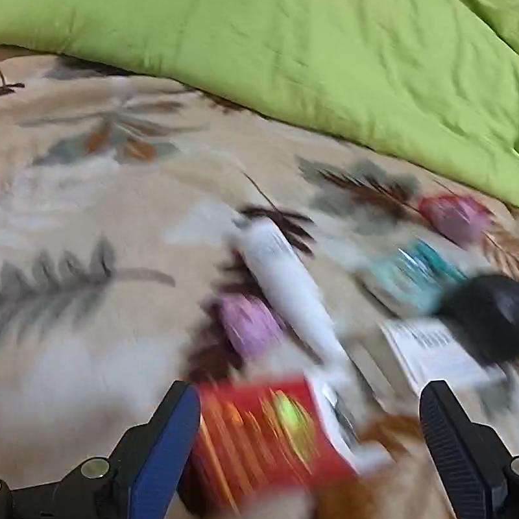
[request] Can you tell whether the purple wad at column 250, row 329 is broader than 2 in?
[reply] No
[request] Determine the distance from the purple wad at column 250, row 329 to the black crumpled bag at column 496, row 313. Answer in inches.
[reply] Best guess: 6.2 in.
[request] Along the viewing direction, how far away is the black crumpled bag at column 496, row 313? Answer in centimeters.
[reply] 24.2 cm or so.
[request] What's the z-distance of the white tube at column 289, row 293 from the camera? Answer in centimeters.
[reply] Roughly 23.0 cm.
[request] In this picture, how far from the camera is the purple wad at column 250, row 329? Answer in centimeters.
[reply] Around 20.3 cm.
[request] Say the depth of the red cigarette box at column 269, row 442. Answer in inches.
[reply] 6.3 in or so.
